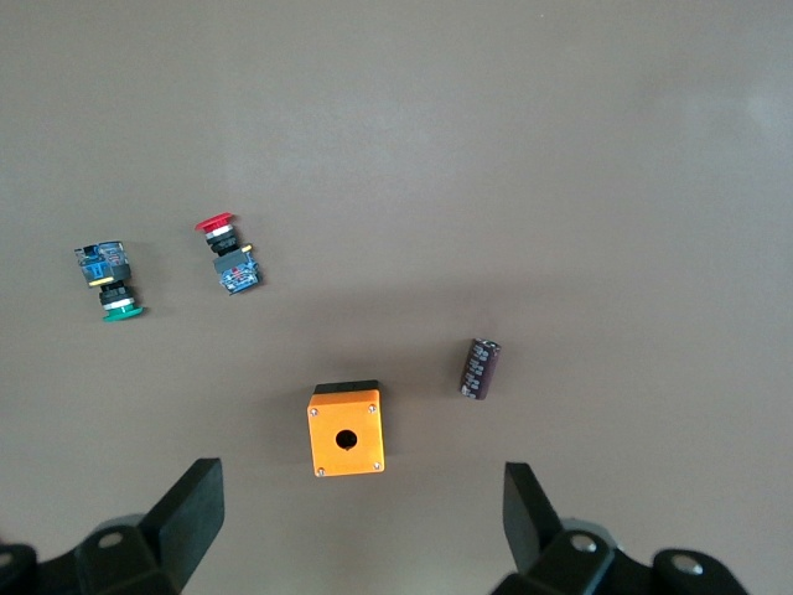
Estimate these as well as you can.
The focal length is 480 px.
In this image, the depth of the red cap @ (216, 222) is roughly 47.4 cm.
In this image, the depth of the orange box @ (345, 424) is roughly 48.7 cm.
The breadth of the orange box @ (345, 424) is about 7.2 cm.
